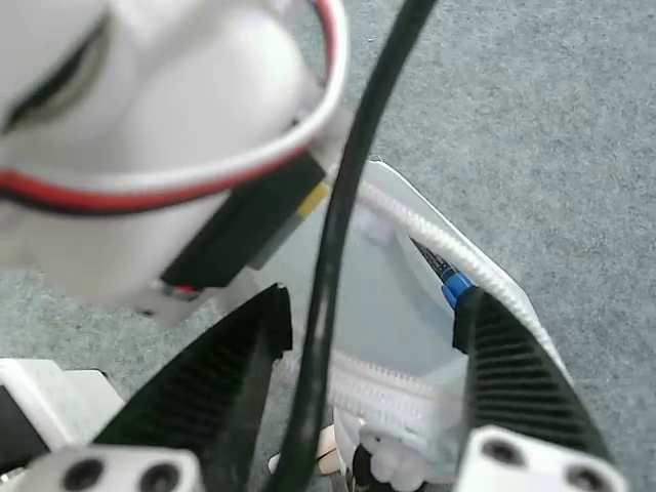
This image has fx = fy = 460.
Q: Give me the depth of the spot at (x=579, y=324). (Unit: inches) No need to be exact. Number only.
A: 11
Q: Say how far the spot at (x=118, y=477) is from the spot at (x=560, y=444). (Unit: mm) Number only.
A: 70
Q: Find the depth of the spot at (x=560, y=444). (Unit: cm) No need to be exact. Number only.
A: 8
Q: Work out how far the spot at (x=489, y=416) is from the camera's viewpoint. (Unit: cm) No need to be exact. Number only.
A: 8
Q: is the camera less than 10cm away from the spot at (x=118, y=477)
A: Yep.
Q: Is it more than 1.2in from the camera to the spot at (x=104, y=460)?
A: Yep.
